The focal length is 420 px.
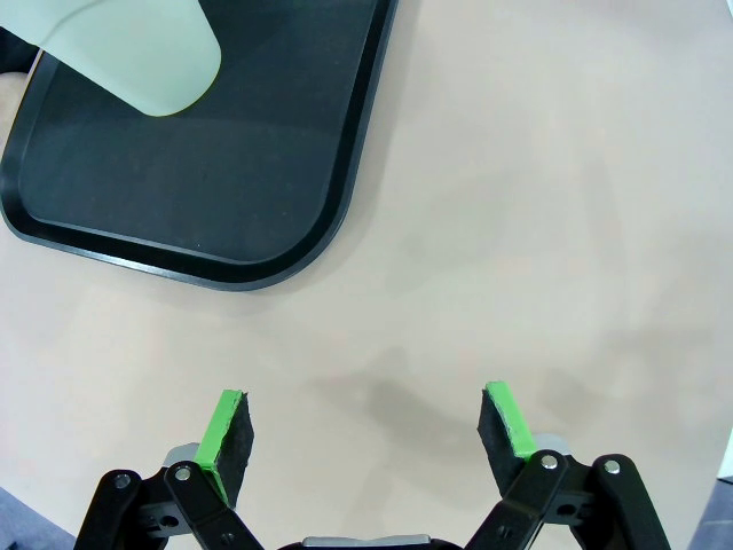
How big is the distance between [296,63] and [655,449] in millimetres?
320

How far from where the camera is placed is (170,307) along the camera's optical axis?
0.21 metres

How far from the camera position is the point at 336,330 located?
20.8cm

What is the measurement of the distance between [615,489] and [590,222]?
169 millimetres

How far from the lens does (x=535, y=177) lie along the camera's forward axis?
0.21 m

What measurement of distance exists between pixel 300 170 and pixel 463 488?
0.19m

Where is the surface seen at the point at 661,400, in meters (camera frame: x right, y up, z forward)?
(0.180, -0.073, 0.201)

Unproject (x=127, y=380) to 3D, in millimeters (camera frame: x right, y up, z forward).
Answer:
(-139, -58, 210)

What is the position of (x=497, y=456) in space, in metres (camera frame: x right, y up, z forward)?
(0.038, -0.051, 0.110)

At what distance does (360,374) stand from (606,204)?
167mm

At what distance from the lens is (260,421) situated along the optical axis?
206 mm

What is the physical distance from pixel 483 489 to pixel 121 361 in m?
0.22

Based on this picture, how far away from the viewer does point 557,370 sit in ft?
0.67

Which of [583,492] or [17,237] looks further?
[17,237]

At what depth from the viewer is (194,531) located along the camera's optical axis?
0.233ft

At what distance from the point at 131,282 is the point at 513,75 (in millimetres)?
254

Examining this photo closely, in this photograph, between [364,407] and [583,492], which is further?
[364,407]

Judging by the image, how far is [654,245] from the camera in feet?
0.67

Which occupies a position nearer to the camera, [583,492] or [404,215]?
[583,492]

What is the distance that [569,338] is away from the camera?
204 mm

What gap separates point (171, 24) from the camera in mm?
150
